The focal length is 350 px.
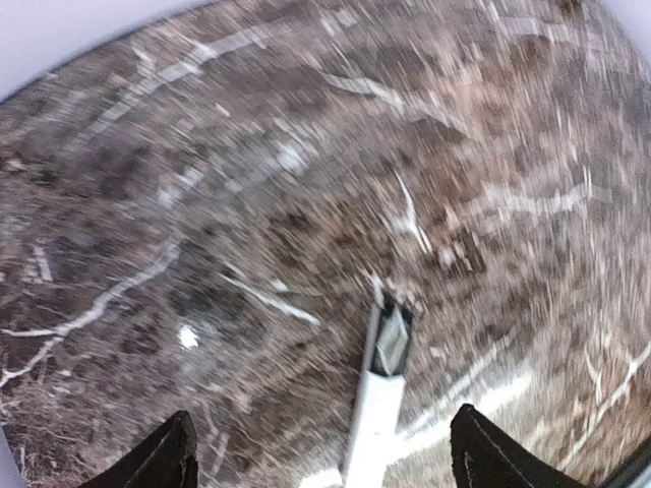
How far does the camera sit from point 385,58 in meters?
0.329

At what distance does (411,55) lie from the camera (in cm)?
33.2

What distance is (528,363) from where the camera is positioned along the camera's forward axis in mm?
272

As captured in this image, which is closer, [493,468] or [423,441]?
[493,468]

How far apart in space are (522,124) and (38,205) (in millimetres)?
525

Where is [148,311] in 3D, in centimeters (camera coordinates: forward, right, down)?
(26.8, -14.2, 5.6)

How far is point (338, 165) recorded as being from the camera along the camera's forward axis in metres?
0.300

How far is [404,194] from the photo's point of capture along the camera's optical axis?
0.979 feet

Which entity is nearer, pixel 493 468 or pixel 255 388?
pixel 493 468

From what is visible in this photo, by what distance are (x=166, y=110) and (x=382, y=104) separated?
0.698ft

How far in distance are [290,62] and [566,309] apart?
37.4cm

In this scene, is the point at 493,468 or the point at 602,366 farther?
the point at 602,366

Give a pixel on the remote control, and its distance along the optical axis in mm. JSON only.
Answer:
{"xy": [377, 413], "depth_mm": 237}

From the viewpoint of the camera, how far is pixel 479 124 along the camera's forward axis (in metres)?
0.319

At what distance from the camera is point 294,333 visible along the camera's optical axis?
0.887 ft

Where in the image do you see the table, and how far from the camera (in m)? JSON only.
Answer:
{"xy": [202, 202], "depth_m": 0.288}

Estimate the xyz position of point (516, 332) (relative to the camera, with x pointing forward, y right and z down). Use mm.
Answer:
(278, 183, 80)

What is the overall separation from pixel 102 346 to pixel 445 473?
1.058 ft

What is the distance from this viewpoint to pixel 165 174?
29.2 cm
